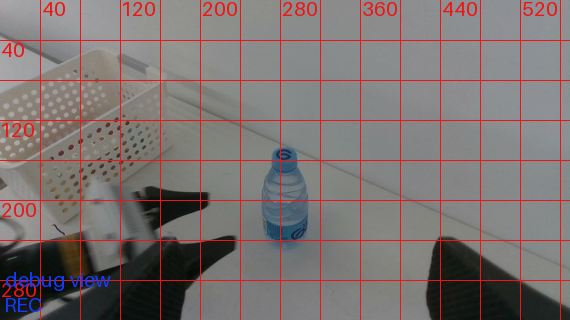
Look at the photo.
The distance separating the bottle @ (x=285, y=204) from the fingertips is 15.6 in.
